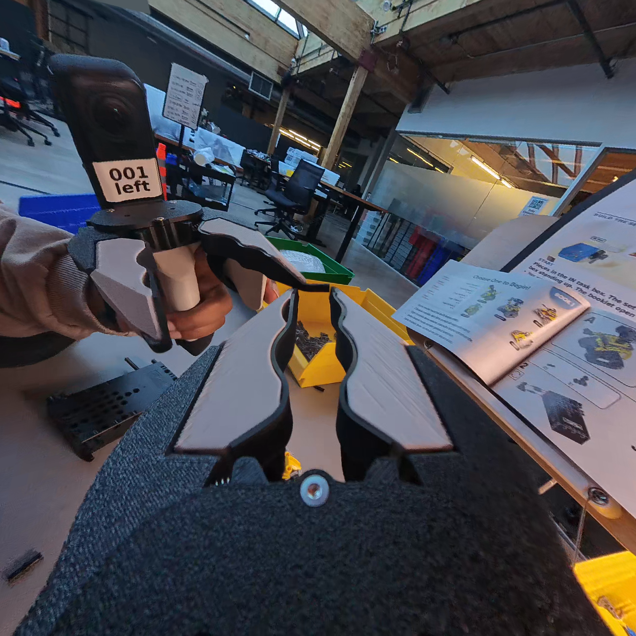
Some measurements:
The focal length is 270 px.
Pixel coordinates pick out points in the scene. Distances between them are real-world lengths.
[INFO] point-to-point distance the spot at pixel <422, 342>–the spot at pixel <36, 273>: 415 mm.
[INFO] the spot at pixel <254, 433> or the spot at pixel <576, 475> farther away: The spot at pixel <576, 475>.
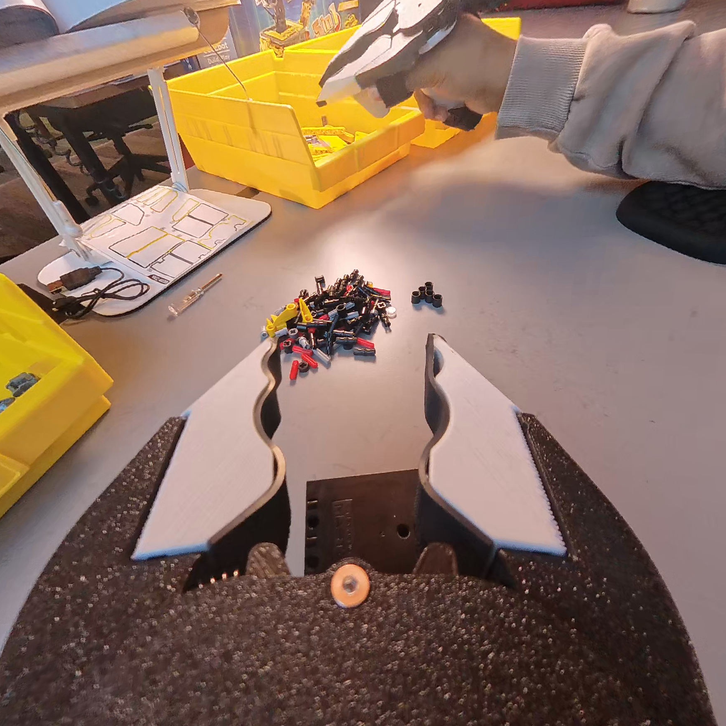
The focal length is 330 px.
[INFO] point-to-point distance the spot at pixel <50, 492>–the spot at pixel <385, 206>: 389 mm.
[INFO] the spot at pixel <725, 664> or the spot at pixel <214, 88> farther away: The spot at pixel <214, 88>.
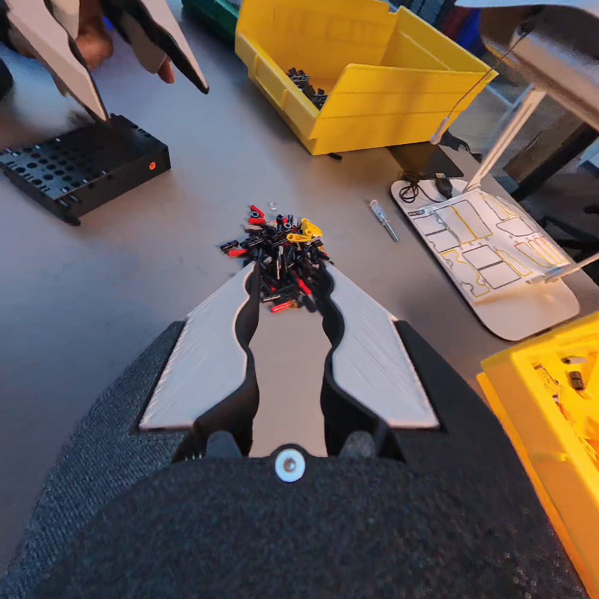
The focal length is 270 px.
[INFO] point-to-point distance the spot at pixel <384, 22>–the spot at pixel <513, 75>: 4834 mm.
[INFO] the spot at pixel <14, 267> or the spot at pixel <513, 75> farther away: The spot at pixel <513, 75>.
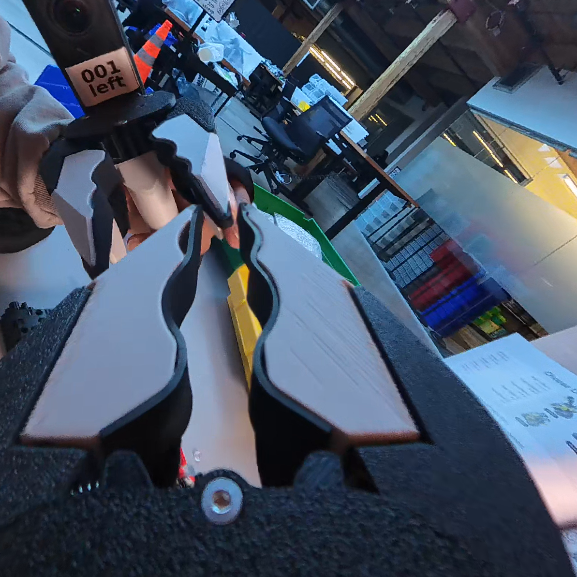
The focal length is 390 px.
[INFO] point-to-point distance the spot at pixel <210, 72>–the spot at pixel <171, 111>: 2556 mm.
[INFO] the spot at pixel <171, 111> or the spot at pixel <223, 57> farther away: The spot at pixel <223, 57>.
